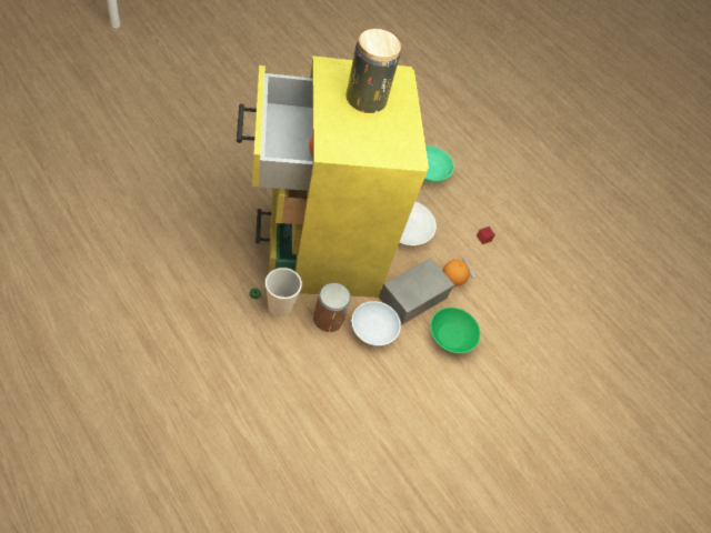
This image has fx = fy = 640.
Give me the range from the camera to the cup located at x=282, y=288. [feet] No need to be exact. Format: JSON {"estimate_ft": 5}
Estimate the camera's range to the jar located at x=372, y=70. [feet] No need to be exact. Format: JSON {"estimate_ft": 4}
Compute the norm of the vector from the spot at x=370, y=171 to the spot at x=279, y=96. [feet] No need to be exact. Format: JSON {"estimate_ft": 1}
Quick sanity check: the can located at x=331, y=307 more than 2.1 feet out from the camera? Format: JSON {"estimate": true}
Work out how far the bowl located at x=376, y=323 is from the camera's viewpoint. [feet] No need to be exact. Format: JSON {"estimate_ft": 5}
